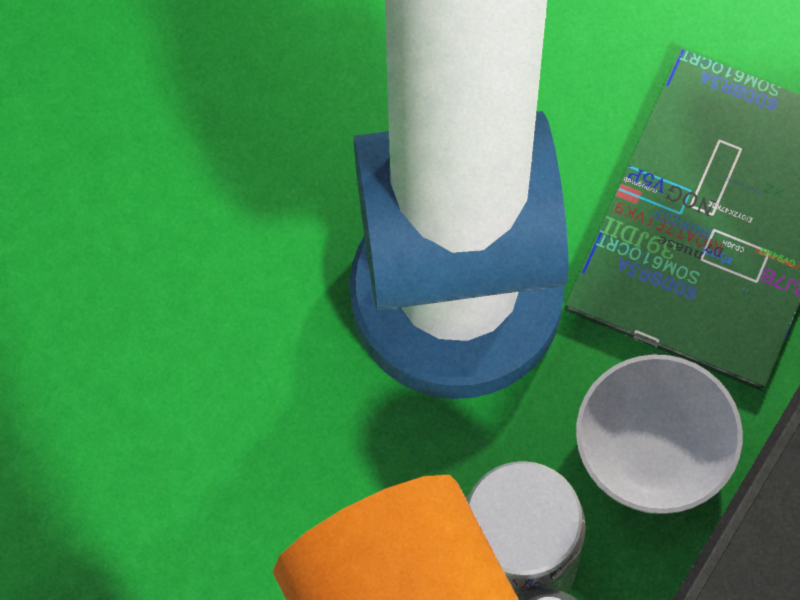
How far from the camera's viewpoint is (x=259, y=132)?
1.692m

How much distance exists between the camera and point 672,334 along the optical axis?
5.330 feet

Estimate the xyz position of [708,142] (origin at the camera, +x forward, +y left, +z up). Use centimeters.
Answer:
(167.3, -21.0, 10.7)

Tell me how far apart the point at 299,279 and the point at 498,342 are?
0.486ft

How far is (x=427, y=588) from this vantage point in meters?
1.033

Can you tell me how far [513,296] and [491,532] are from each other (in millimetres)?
176

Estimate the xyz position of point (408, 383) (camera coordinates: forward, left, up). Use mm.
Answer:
(1613, -6, -55)

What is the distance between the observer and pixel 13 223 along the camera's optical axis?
1.669m

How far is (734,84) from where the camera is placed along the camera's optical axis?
1689mm

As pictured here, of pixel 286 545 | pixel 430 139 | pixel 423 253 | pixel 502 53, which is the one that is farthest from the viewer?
pixel 286 545

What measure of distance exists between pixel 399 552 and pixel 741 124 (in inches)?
28.25

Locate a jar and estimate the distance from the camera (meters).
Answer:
(531, 524), 1.480 meters

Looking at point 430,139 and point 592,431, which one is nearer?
point 430,139

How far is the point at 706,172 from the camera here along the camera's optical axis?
166.6cm

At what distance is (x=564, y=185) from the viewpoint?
5.497 feet

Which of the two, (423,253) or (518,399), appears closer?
(423,253)

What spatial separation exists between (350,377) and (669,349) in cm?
21.2

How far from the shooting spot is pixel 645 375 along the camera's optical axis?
1.609m
